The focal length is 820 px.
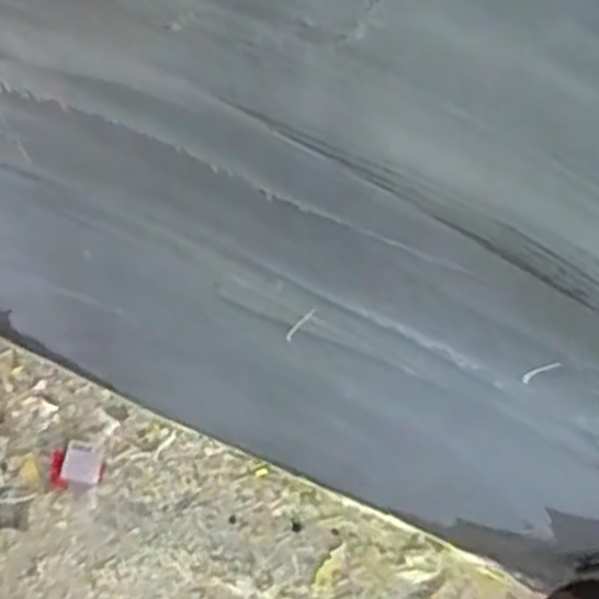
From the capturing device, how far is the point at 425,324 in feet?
2.148

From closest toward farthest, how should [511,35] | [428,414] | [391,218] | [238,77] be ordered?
1. [511,35]
2. [238,77]
3. [391,218]
4. [428,414]

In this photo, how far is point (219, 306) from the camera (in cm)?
80.2

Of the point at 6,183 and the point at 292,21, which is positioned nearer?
the point at 292,21

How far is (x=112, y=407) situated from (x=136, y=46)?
42.59 inches

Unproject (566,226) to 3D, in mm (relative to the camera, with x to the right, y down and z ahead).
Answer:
(152, -42, 468)

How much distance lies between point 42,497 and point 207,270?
84.9cm

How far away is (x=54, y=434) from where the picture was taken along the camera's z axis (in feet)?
4.827

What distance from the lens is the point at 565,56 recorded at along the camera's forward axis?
355 mm

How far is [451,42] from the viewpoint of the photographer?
37.4 centimetres

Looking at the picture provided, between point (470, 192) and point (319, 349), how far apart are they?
37.3 cm

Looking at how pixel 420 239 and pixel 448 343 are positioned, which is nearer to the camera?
pixel 420 239

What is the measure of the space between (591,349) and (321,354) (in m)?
0.306

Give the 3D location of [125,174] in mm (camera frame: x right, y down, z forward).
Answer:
(-139, -100, 649)

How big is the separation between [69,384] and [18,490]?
0.193 m

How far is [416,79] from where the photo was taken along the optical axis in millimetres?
406

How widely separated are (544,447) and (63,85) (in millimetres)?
550

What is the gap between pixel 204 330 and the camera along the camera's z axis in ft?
2.948

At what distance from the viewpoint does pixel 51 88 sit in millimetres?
572

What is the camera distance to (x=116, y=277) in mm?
894

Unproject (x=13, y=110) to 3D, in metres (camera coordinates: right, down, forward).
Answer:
(-0.223, -0.148, 0.624)

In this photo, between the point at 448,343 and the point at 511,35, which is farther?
the point at 448,343

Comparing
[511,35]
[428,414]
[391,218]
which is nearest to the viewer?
[511,35]
